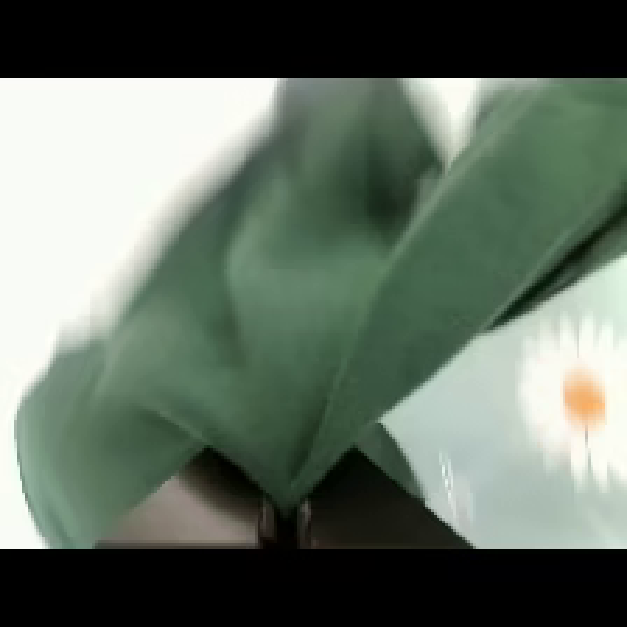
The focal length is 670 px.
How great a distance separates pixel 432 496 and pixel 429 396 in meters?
0.077

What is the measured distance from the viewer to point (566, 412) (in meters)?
0.535

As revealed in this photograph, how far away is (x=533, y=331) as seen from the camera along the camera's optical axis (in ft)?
1.803

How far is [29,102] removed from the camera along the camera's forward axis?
0.515 m

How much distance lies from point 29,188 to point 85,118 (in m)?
0.071

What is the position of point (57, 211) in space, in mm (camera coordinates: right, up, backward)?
(-177, 85, -506)

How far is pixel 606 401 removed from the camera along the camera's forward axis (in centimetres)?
54.1

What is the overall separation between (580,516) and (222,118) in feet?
1.377

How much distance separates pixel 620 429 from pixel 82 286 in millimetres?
434

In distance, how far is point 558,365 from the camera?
54.4 cm

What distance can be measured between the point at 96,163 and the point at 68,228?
5.6cm

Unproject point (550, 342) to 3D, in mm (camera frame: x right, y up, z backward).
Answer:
(210, -15, -548)

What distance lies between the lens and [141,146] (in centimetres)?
52.8

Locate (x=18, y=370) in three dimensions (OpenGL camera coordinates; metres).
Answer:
(-0.195, -0.033, -0.478)

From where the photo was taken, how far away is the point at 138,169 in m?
0.524

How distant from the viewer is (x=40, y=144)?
512 millimetres

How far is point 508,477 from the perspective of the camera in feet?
1.681

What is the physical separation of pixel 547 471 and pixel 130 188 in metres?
0.389
